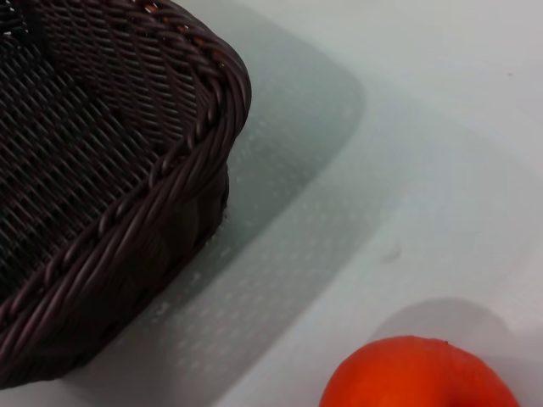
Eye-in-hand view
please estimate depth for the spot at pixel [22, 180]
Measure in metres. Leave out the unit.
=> 0.379
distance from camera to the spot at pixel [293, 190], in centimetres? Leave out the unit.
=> 34.7
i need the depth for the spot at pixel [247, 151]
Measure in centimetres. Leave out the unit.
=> 36.8
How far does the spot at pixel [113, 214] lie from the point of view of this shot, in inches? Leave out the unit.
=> 8.6
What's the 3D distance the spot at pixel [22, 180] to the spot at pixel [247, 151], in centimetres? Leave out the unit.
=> 16.6
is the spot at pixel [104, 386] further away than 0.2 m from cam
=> Yes.
